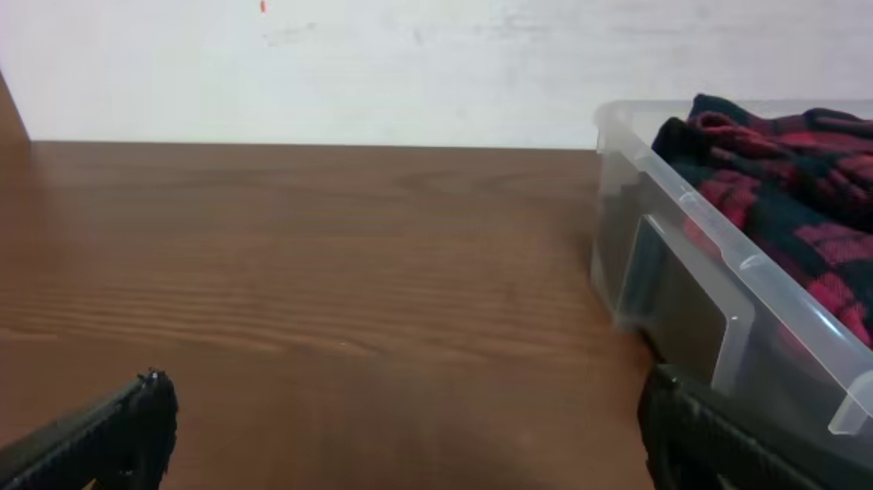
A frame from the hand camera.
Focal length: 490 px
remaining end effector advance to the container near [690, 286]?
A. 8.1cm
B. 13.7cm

B

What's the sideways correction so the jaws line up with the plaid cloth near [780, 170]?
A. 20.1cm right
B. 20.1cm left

A

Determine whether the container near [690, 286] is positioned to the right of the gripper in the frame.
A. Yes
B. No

A

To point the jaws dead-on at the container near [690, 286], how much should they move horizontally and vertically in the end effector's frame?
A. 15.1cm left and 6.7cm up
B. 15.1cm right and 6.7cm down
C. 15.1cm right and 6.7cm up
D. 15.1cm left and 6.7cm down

B

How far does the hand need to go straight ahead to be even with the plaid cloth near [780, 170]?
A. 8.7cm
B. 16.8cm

B

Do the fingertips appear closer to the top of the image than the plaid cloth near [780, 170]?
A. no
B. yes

A

